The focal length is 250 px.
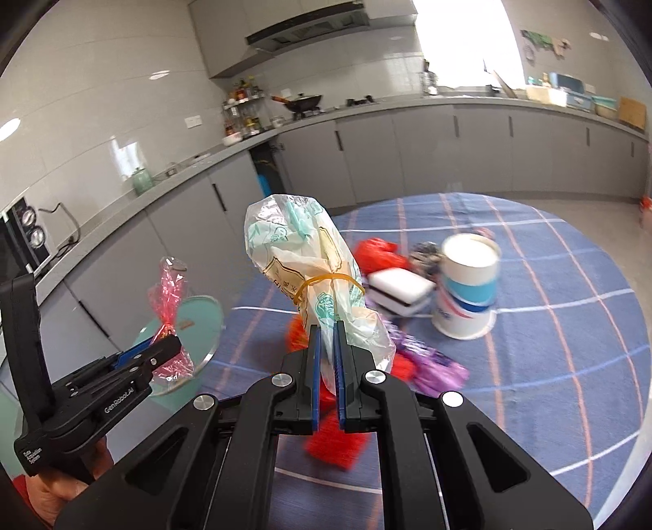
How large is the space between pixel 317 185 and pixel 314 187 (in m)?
0.028

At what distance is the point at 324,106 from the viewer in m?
1.892

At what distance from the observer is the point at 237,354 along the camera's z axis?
26.5 cm

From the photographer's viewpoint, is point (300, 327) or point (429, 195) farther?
point (429, 195)

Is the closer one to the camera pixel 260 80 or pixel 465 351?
pixel 465 351

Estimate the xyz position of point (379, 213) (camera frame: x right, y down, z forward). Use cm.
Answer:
(10.7, -10.1, 45.7)

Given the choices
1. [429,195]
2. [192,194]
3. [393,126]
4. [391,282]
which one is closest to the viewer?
[391,282]

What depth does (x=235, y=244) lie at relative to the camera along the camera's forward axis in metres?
1.216

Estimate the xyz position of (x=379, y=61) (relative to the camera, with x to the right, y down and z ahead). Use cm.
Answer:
(47.5, -172.0, 153.6)

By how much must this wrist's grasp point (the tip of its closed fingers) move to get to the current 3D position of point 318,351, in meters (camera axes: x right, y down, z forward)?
(-0.003, -0.002, -0.029)

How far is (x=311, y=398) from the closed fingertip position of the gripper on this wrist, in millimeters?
57

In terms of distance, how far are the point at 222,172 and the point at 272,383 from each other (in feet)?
4.075

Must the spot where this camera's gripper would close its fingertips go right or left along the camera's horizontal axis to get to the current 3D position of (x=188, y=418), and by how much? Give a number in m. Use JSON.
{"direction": "left", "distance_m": 0.041}

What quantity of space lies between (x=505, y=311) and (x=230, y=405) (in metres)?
0.276

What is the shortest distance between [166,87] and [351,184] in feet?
5.242

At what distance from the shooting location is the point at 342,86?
5.730ft

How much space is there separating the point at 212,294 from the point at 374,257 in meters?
0.938

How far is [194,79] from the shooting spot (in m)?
1.418

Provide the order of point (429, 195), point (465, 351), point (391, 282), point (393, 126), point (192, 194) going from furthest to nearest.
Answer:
point (393, 126) → point (192, 194) → point (429, 195) → point (391, 282) → point (465, 351)

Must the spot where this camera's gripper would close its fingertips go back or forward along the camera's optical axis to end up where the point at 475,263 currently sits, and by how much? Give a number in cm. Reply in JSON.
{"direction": "forward", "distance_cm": 4.9}

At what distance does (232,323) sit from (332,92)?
85.85 inches

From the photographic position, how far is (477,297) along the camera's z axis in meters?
0.189

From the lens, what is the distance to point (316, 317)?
132 mm

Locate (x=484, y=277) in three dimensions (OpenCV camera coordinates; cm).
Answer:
(13.5, 0.8, 17.9)

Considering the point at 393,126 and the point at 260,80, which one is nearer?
the point at 393,126

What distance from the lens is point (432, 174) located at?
155.8 centimetres

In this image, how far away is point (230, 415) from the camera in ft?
0.219
